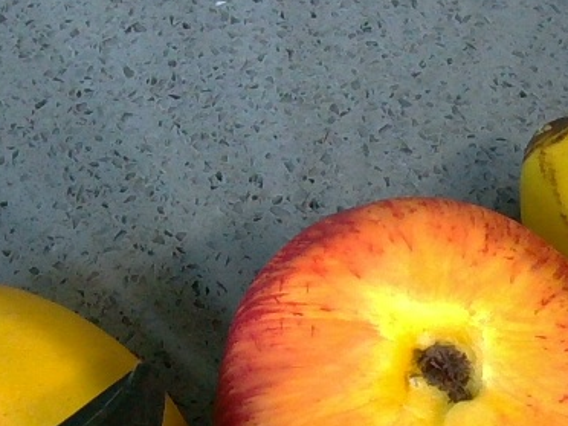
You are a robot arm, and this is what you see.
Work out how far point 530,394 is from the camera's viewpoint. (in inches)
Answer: 3.1 inches.
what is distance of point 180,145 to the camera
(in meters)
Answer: Point 180,145 sits about 0.171 meters away.
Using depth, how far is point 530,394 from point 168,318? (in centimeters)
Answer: They're about 9.4 centimeters apart.
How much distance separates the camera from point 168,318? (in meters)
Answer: That's 0.150 meters.
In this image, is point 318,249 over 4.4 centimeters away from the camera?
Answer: yep
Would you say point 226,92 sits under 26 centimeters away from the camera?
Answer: yep
